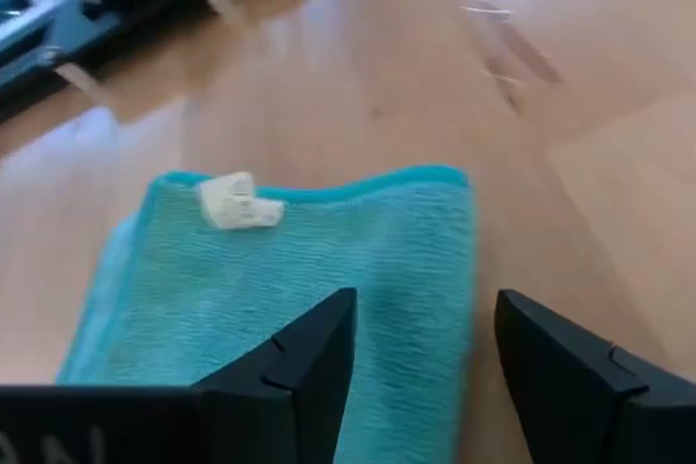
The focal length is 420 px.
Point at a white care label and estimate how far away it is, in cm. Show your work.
Pixel: (235, 210)
Edge pixels: (239, 173), (243, 227)
Span in the image = √((243 - 239)² + (227 - 173)²) = 54 px
Actual span ≈ 2.0 cm
Distance from the camera = focal length × actual span / span in the image = 420 × 2.0 / 54 = 15.6 cm
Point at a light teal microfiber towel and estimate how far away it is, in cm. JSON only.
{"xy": [200, 288], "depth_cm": 14.6}
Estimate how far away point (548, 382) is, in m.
0.076
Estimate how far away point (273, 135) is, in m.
0.178
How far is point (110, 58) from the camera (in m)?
0.267
